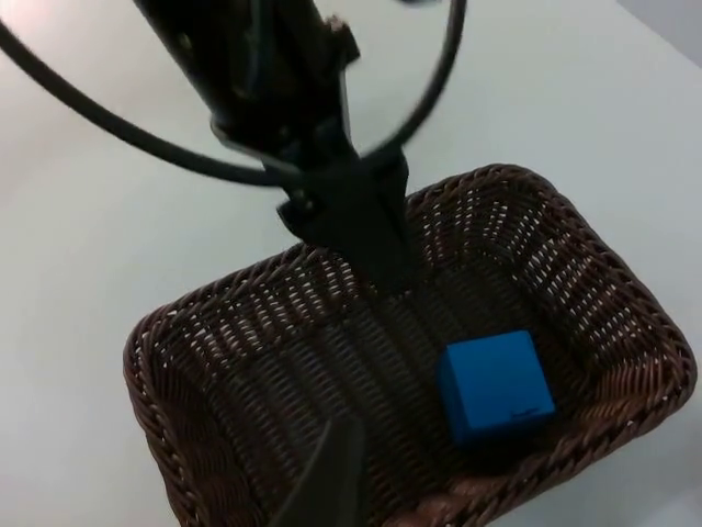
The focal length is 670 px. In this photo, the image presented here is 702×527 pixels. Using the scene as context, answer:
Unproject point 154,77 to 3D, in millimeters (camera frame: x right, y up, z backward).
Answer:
(-167, 176, -577)

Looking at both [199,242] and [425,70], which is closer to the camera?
[199,242]

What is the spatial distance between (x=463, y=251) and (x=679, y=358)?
0.159 meters

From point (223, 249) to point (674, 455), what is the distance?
335 millimetres

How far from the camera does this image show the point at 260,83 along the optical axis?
10.15 inches

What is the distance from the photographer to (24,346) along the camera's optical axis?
0.454 m

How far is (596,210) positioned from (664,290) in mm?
79

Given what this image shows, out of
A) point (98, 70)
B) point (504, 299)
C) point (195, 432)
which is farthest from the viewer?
point (98, 70)

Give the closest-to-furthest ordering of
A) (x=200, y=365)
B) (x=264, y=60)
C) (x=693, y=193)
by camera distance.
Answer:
(x=264, y=60) → (x=200, y=365) → (x=693, y=193)

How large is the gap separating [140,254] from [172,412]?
0.158m

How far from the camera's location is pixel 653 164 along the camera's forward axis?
0.546 meters

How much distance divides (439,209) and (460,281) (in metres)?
0.059

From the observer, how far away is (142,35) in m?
0.601

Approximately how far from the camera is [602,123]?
0.566 meters

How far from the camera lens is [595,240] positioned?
42.6cm

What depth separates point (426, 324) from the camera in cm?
45.8

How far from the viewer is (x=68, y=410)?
1.419ft

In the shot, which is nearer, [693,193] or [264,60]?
[264,60]

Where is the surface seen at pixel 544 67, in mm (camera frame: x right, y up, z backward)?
(172, 190, -597)

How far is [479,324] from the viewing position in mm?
459

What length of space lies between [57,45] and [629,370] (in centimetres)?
53.2

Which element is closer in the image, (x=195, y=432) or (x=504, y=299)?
(x=195, y=432)

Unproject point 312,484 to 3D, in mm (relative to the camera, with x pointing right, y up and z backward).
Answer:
(-5, -27, -90)
